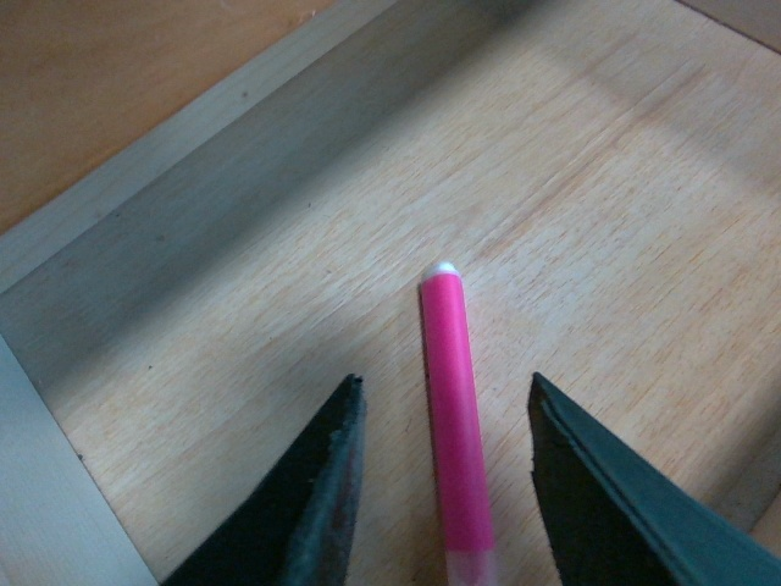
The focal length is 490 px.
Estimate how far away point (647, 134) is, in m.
0.21
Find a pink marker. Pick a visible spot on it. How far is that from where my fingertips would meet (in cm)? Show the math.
Where the fingertips would meet: pixel (433, 402), depth ≈ 10.2 cm
Pink marker: pixel (461, 485), depth ≈ 15.0 cm
Forward = object depth − fingertip depth = 15.0 − 10.2 = 4.8 cm
Right of the fingertips ≈ 1.3 cm
Down from the fingertips ≈ 3.6 cm
Straight-line distance = √(forward² + right² + down²) = √(4.8² + 1.3² + 3.6²) = 6.1 cm
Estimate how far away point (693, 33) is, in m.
0.23
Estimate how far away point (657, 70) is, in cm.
22.4
